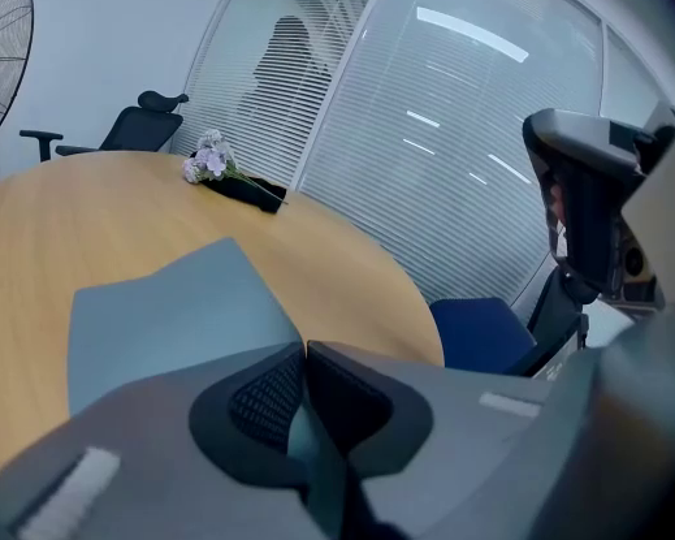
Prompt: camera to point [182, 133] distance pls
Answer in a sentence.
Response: Point [182, 133] appears at a camera distance of 87.0cm.

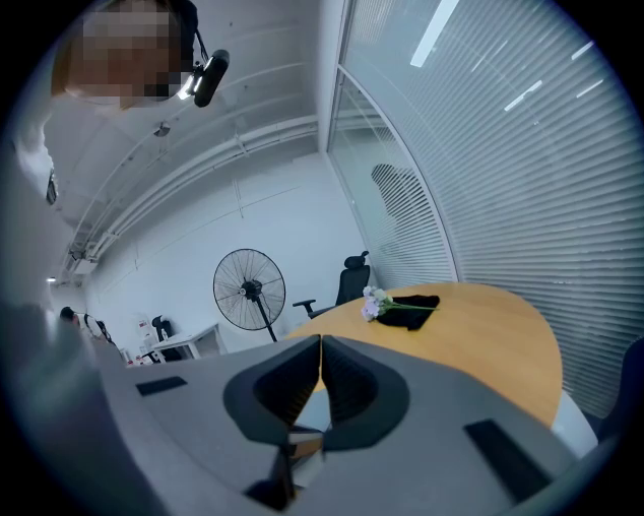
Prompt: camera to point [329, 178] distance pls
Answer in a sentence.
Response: Point [329, 178] appears at a camera distance of 199.5cm.

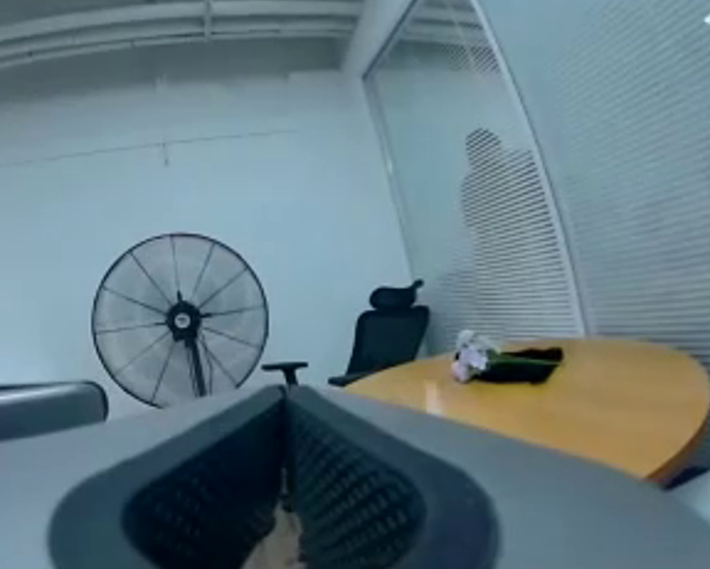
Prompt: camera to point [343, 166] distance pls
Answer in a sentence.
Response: Point [343, 166] appears at a camera distance of 241.6cm.

